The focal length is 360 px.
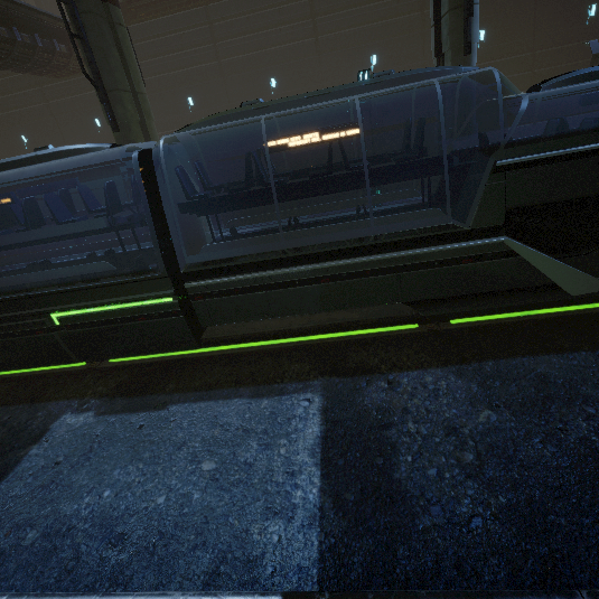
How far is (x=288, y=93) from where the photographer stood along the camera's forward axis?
21.7 meters

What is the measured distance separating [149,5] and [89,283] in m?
21.5

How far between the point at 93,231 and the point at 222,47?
1830cm

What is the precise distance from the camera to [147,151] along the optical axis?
304 inches

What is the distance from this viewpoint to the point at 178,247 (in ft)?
28.4

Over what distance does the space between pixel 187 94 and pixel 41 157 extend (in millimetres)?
17185

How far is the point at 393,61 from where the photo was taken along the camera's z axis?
2056 centimetres

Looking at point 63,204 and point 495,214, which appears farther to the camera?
point 63,204

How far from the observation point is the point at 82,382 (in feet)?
34.9

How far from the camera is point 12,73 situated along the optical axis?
22.2 metres

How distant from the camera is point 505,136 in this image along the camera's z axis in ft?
22.6

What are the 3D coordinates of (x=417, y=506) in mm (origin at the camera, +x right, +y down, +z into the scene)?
(1803, 3162, 5704)

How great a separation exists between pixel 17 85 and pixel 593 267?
31.6 metres

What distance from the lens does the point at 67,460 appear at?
7.92m

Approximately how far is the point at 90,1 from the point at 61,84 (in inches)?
651

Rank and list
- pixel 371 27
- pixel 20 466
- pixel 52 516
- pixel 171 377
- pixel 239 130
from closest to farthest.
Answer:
pixel 52 516
pixel 20 466
pixel 171 377
pixel 371 27
pixel 239 130

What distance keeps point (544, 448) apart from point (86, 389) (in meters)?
10.9

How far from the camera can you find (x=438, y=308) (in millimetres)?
8371

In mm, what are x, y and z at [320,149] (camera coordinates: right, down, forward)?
(1383, -9829, 22878)

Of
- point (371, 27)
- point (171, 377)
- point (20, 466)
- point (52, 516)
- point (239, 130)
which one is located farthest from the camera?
point (239, 130)

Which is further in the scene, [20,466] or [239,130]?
[239,130]

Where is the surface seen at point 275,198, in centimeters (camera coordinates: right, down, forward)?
(-47, -203, 705)

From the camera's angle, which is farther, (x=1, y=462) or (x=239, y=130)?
(x=239, y=130)
